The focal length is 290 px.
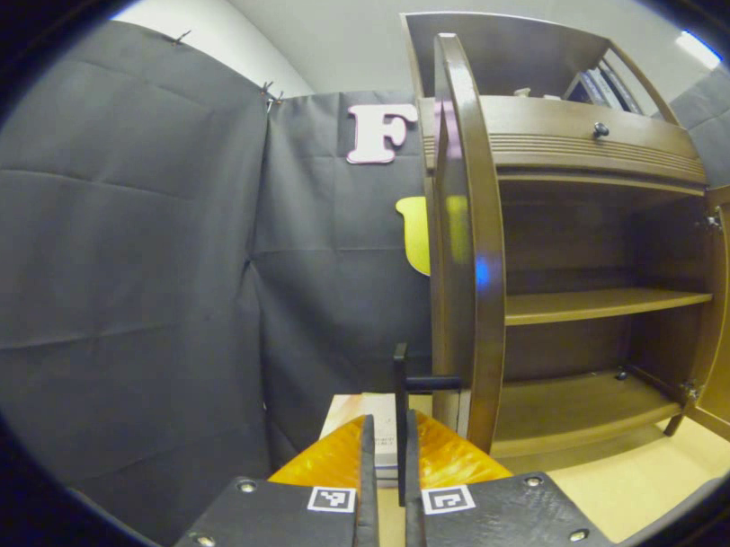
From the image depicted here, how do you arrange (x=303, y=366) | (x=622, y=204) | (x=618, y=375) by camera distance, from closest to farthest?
(x=622, y=204), (x=618, y=375), (x=303, y=366)

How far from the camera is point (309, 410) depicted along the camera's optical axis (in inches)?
40.23

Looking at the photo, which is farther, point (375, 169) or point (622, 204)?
point (375, 169)

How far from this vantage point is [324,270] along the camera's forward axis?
3.455ft

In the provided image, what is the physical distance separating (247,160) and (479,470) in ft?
3.978

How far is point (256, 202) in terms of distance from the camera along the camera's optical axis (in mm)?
1062

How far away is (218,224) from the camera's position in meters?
0.865

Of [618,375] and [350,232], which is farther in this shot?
[350,232]

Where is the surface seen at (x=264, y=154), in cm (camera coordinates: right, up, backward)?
(-43.9, 57.8, -109.3)

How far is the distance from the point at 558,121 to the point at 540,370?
2.389ft

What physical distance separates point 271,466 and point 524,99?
1.472m

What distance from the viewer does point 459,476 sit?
69 millimetres

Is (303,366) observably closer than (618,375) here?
No

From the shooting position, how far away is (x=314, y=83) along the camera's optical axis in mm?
2195

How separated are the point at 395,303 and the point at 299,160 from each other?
0.769 metres

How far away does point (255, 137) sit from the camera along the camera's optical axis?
1049 millimetres

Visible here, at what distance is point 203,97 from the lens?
75.1 cm

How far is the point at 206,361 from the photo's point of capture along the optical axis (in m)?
0.741

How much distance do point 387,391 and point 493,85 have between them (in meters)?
1.361

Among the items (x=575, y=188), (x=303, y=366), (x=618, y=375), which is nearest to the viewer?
(x=575, y=188)

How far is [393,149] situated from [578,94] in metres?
0.779

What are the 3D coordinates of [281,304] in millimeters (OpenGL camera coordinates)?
(-312, -133, -1039)

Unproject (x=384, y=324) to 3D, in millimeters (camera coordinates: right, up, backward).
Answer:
(70, -215, -1045)
